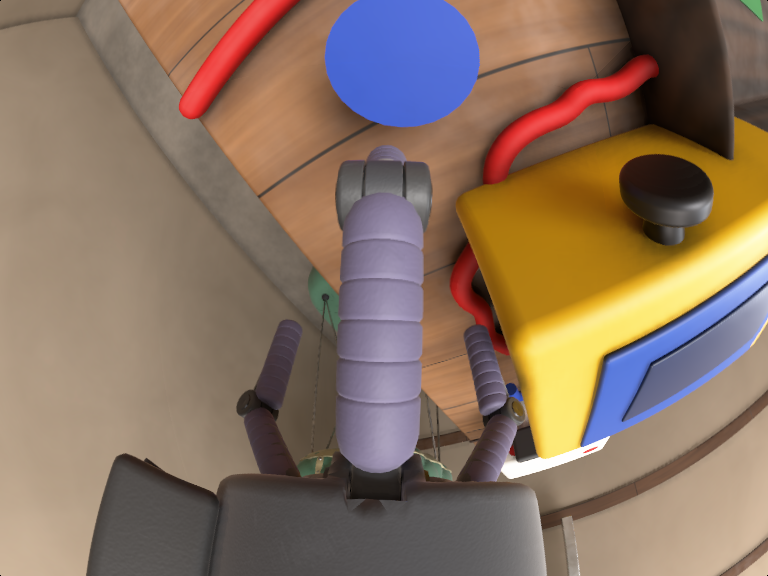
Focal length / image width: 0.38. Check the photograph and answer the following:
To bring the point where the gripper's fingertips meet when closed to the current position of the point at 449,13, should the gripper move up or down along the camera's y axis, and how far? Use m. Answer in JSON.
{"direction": "up", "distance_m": 0.116}

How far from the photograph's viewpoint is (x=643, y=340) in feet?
0.288

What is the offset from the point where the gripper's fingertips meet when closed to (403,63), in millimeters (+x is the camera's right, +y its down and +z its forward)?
(8, -96, -35)

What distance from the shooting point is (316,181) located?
196 mm

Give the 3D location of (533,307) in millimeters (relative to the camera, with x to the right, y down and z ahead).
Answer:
(57, 7, 100)

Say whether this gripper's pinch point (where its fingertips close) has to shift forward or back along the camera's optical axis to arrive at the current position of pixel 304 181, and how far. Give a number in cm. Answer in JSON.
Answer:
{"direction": "forward", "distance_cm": 6.3}

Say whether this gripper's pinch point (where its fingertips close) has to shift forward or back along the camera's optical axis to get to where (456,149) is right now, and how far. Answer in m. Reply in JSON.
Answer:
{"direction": "forward", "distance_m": 0.045}

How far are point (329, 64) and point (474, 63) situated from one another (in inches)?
2.50

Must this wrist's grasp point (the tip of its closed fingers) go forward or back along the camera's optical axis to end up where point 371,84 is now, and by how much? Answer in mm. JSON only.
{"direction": "back", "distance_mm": 28}

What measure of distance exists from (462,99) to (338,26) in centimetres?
6.4

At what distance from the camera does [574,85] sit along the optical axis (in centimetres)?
12.6

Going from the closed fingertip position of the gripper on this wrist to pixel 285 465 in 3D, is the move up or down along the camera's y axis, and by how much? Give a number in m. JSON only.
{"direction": "down", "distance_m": 0.061}

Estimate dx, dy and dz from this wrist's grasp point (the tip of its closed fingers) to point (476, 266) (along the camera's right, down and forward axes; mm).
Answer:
(71, -16, 82)

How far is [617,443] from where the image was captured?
643 mm

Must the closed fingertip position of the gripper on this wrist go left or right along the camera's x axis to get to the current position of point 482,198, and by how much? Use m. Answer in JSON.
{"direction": "right", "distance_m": 0.064}

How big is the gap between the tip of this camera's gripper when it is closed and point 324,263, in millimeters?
124

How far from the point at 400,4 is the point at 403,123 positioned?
0.058 m

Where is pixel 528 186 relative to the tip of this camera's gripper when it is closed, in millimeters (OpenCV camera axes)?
(90, -63, 24)

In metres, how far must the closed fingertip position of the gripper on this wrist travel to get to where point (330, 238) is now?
0.111

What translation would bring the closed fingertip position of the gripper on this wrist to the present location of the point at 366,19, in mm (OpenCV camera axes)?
(-7, -113, -48)
